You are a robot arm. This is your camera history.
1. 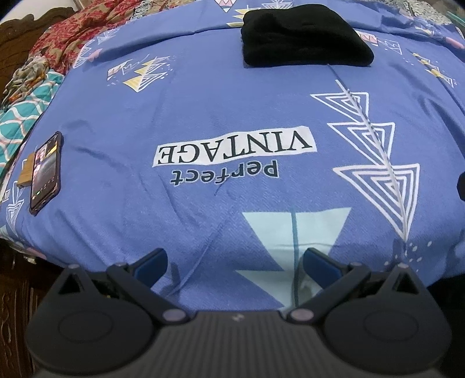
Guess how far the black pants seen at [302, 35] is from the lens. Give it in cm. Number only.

22.8

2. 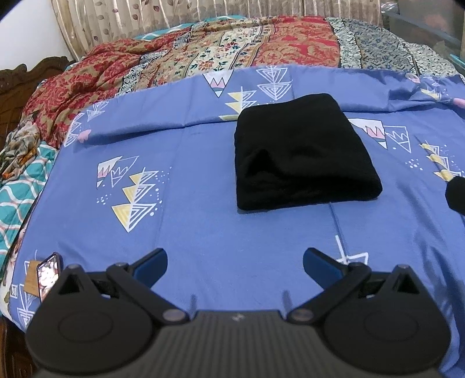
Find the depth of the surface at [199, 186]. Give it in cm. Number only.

33.5

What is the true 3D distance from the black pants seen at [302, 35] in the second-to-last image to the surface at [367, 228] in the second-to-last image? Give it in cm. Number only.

26.5

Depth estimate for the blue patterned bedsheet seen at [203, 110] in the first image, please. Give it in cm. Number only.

23.5

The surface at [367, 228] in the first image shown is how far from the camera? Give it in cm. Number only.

14.4

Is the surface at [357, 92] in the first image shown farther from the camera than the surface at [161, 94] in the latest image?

no

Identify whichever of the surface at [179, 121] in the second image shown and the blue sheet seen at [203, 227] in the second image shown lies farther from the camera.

surface at [179, 121] in the second image shown

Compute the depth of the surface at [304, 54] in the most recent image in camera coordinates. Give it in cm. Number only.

44.6

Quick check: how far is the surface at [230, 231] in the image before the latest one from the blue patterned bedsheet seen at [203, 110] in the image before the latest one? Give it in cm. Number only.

15.3

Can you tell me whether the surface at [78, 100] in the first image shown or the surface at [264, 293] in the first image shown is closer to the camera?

surface at [264, 293] in the first image shown

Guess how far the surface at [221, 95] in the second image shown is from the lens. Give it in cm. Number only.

46.3

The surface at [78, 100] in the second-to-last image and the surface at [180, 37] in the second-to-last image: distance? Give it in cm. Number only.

27.9

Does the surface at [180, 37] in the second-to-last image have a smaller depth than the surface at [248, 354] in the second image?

no

